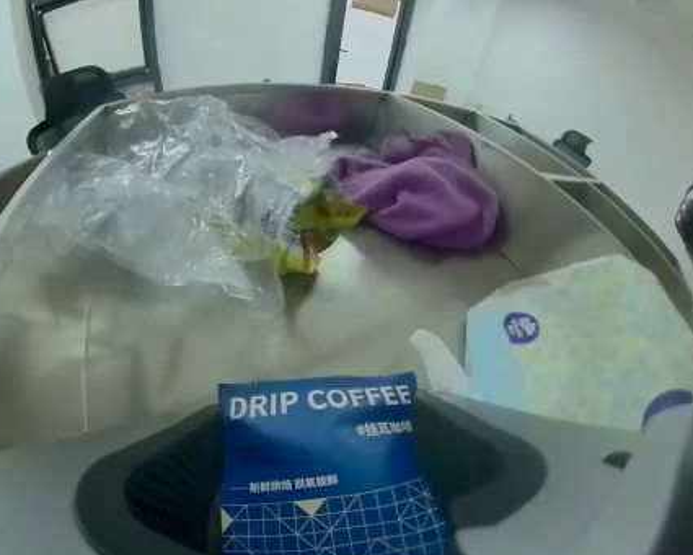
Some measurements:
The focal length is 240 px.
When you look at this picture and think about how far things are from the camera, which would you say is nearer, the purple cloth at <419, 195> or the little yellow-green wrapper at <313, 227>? the little yellow-green wrapper
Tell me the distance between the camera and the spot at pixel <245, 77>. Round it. 166 centimetres
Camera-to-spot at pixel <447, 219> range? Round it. 20 centimetres
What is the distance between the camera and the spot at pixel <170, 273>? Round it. 11 centimetres
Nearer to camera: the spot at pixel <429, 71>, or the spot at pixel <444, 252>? the spot at pixel <444, 252>
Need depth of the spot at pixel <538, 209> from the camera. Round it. 19 centimetres
